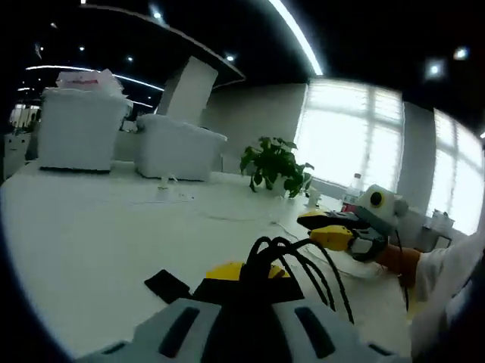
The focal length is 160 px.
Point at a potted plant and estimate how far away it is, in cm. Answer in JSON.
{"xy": [271, 164], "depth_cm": 81.5}
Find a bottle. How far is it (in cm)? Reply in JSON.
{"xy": [352, 193], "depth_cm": 59.6}
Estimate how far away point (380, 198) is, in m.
0.18
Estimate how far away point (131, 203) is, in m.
0.30
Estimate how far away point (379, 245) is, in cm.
15.5
